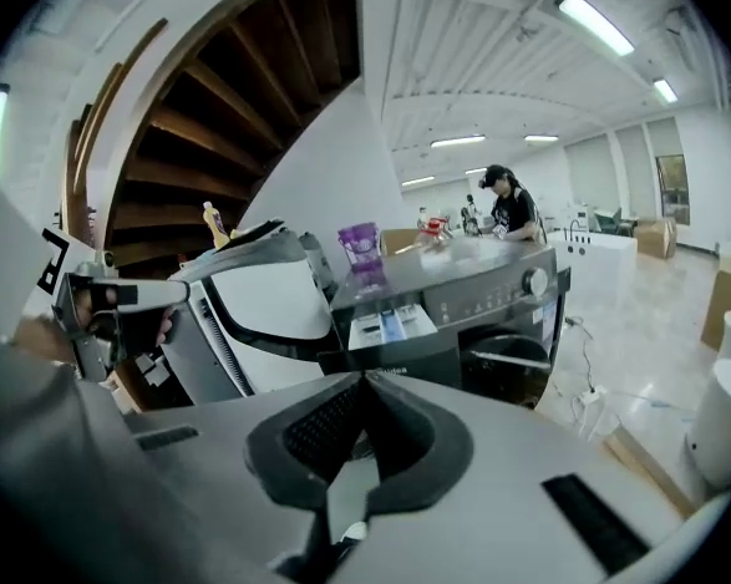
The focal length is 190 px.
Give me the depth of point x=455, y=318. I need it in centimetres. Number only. 38.3
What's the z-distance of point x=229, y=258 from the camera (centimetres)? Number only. 49.8
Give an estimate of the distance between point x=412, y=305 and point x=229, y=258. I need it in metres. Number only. 0.542
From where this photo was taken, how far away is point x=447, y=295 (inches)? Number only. 14.7
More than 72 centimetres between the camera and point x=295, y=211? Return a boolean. true
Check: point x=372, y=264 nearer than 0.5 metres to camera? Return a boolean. false
